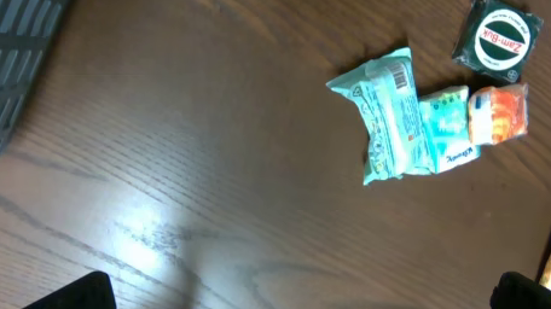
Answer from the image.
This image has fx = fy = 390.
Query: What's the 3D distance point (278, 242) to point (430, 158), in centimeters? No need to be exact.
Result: 17
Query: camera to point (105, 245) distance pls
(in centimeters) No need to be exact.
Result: 37
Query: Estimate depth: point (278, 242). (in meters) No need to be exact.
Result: 0.39
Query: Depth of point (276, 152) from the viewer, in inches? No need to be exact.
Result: 15
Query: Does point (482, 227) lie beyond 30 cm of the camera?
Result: Yep
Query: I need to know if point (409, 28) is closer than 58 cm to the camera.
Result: Yep
